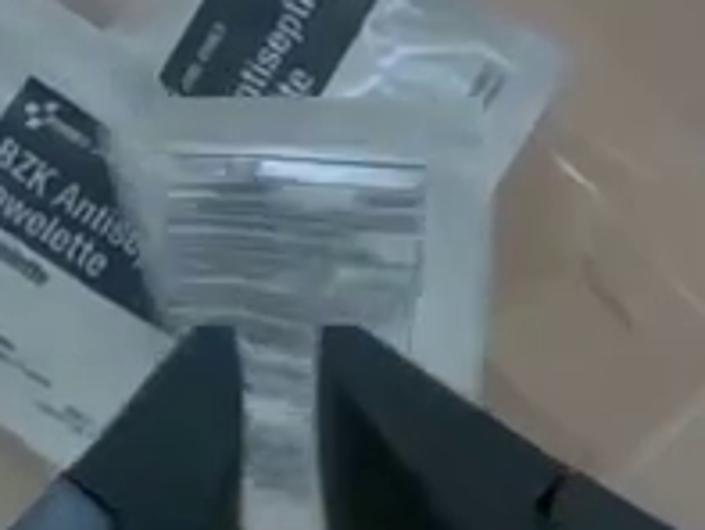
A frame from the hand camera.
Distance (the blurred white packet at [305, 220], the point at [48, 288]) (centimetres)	4
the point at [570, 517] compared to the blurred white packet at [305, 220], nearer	point at [570, 517]
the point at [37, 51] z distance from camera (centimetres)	15
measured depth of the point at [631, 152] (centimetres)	17
